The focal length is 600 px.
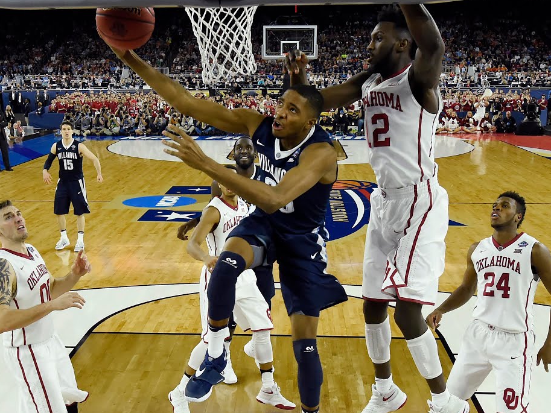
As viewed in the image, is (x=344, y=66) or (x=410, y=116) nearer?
(x=410, y=116)

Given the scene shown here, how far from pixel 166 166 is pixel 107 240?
6936 millimetres

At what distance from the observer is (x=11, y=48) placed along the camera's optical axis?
113 ft

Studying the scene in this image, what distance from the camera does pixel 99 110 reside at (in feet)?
79.1

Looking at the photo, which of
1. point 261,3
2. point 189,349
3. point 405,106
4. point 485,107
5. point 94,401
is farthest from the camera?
point 485,107

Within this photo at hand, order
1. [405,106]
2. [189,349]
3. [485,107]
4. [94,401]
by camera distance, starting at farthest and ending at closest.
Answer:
[485,107] → [189,349] → [94,401] → [405,106]

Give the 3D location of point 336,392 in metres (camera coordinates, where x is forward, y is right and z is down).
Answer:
(4.33, 0.44, 1.34)

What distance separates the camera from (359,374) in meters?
4.62

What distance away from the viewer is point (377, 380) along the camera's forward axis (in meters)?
3.88

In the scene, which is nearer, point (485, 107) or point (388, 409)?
point (388, 409)

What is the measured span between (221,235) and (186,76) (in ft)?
89.9

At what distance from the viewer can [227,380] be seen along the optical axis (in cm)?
447

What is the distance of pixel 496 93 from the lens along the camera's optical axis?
2516cm

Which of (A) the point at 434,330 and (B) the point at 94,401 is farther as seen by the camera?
(A) the point at 434,330

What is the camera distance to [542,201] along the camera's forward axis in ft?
37.4

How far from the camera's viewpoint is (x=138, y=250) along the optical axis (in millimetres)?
8061

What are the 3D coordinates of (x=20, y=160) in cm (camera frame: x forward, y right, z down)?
(1657, -710, -129)

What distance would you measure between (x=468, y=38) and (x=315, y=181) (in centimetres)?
3459

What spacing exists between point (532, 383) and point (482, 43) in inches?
1295

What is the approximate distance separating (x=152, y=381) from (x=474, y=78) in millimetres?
26881

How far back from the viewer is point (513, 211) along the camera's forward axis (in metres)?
3.62

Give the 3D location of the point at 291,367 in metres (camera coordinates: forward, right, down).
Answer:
(4.74, 0.13, 1.27)

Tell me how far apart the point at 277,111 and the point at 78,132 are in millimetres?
21067
